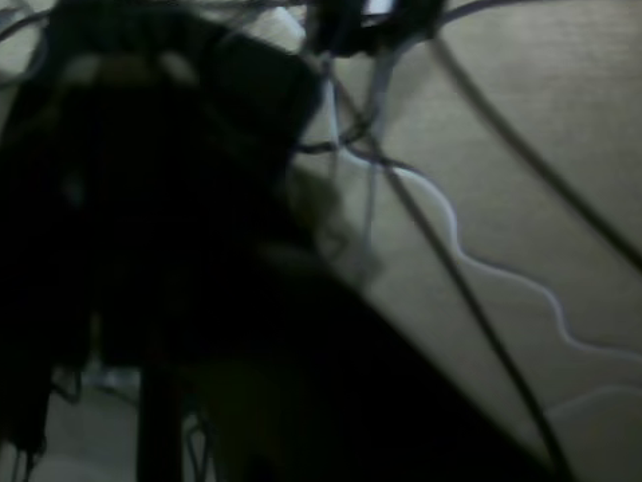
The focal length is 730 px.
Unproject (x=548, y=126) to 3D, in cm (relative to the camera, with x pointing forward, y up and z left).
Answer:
(75.0, 11.0, -20.5)

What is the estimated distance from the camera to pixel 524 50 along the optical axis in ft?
2.27

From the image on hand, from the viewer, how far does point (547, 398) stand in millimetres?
1010

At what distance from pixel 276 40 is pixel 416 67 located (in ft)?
0.42

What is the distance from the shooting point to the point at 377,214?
0.80m

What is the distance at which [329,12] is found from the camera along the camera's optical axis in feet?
2.05

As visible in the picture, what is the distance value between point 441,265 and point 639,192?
197 millimetres

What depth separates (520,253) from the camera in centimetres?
85.4

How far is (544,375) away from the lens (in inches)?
38.63

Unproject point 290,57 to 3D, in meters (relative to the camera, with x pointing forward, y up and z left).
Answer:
(0.668, 0.168, 0.028)

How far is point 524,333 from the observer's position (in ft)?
3.06

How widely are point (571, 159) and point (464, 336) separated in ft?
0.84

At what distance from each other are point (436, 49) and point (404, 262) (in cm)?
25.4

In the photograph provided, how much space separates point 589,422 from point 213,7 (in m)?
0.72

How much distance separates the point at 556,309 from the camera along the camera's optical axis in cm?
91.2

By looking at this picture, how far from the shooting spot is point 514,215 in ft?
2.69

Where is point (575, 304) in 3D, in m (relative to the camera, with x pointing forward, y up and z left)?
(0.908, -0.063, -0.266)
